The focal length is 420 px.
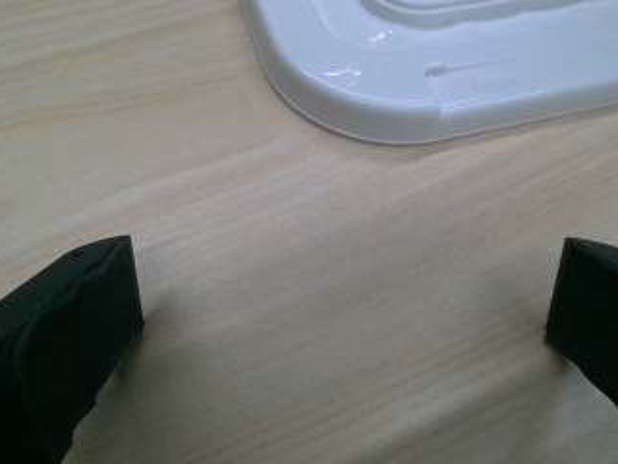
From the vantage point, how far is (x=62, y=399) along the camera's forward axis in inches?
2.47

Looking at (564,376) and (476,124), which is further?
(476,124)

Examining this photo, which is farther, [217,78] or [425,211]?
[217,78]

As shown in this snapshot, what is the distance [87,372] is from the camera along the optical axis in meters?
0.069

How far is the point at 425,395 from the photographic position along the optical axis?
0.091m

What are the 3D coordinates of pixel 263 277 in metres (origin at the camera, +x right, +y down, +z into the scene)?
(-0.011, 0.011, 0.103)

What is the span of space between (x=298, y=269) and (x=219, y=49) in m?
0.082

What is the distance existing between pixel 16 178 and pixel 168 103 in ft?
0.155

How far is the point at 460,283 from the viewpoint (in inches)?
4.04

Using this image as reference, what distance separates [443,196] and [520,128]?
0.035 metres

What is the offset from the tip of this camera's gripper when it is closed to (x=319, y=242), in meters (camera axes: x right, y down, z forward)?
(-0.006, -0.005, -0.006)

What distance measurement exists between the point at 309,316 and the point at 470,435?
0.042 meters

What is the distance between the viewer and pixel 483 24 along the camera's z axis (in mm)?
132

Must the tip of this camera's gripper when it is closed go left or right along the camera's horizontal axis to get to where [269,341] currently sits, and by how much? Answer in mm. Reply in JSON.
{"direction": "left", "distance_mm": 18}

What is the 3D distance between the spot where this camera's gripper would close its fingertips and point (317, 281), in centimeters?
1.4

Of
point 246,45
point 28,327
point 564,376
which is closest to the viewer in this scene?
point 28,327

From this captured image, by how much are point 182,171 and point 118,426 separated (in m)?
0.065

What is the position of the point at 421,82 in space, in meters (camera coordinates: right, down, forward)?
(0.031, -0.041, 0.116)

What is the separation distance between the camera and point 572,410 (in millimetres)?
90

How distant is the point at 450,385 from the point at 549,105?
0.085 meters

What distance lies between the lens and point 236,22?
0.144m

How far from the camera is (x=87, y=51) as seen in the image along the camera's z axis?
0.452 feet

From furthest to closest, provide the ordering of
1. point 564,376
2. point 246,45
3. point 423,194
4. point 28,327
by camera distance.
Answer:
1. point 246,45
2. point 423,194
3. point 564,376
4. point 28,327

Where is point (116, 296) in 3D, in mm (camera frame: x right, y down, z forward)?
(-35, 12, 77)

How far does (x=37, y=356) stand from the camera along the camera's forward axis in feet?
0.192

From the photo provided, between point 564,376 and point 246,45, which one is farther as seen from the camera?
point 246,45

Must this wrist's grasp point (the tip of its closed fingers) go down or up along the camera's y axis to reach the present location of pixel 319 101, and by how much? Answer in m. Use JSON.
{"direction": "up", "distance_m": 0.044}
